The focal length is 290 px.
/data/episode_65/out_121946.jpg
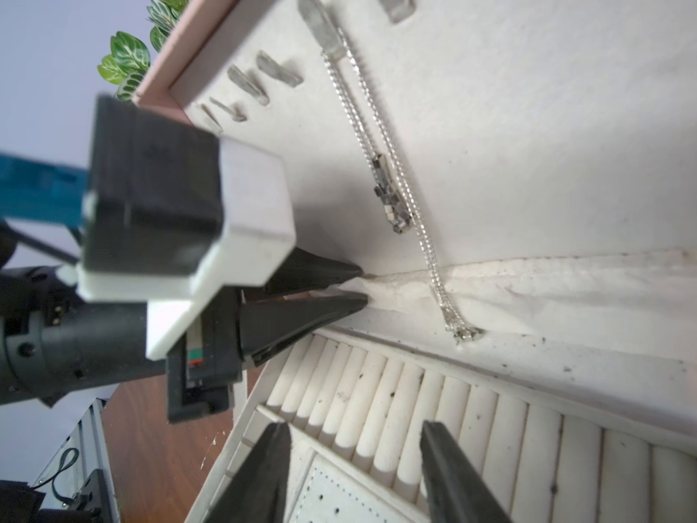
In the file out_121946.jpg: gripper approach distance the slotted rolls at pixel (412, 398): 0.08 meters
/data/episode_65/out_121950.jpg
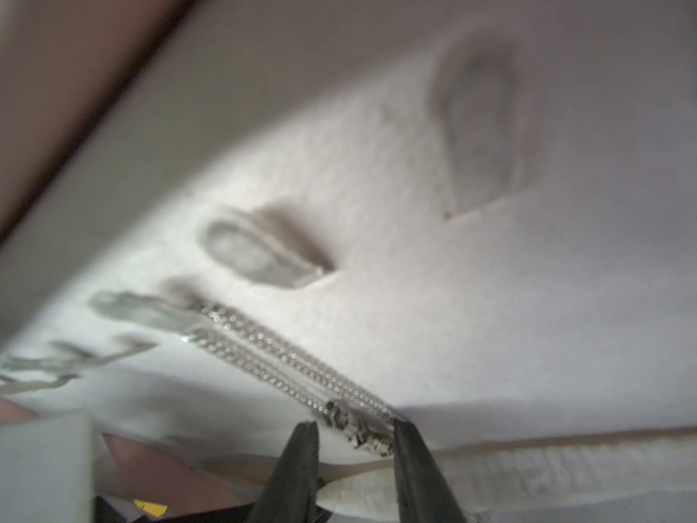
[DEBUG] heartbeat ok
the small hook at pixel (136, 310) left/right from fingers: left 0.05 meters
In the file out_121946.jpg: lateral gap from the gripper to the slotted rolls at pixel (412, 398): right 0.04 meters
